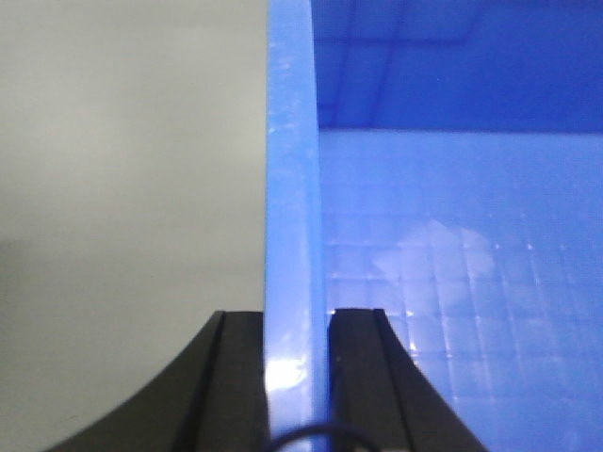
Input: Point 337,226 — depth? (in centimeters)
Output: approx. 31.1 cm
Input: Which one is more distant from the lens: point 271,285 or point 483,325?
Output: point 483,325
Input: What's the camera's distance to point 431,391? (in centimeters)
Output: approx. 8.1 cm
